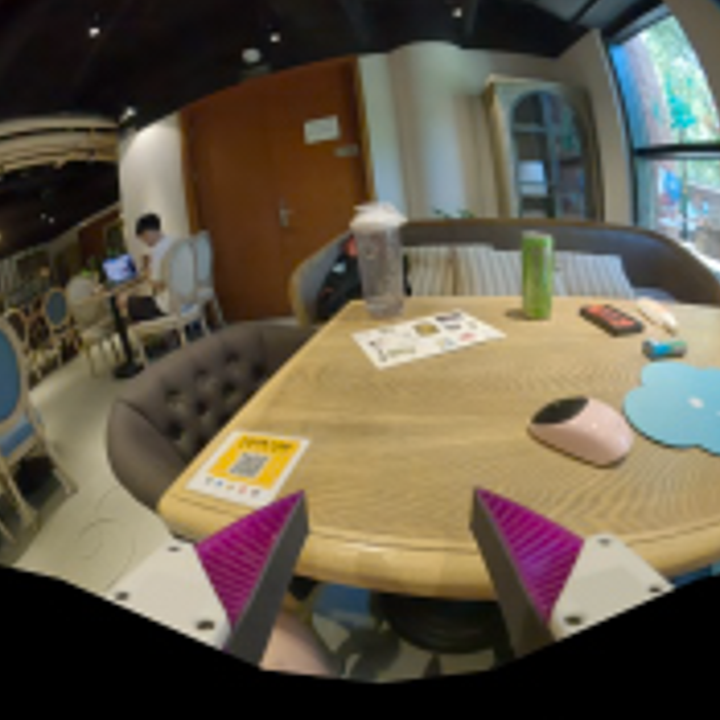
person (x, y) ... (150, 248)
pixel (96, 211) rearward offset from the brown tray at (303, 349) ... Not in the image.
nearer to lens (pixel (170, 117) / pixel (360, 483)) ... Pixel (360, 483).
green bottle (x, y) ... (536, 277)
